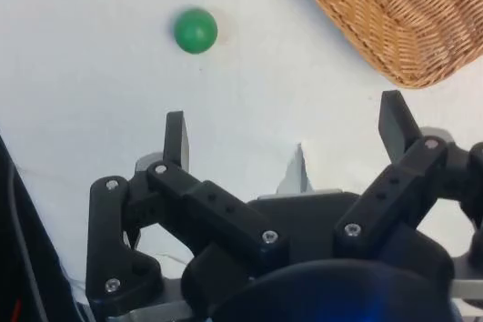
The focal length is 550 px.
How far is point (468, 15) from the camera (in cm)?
54.1
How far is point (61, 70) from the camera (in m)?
0.624
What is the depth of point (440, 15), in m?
0.552
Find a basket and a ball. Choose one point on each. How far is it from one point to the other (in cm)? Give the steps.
Basket: at (414, 15), depth ≈ 55.2 cm
Ball: at (195, 30), depth ≈ 54.2 cm
Gap in the image plane ≈ 21.7 cm
Depth gap = 55.2 − 54.2 = 1.0 cm
Distance = √(gap in the image plane² + depth gap²) = √(21.7² + 1.0²) = 21.7 cm
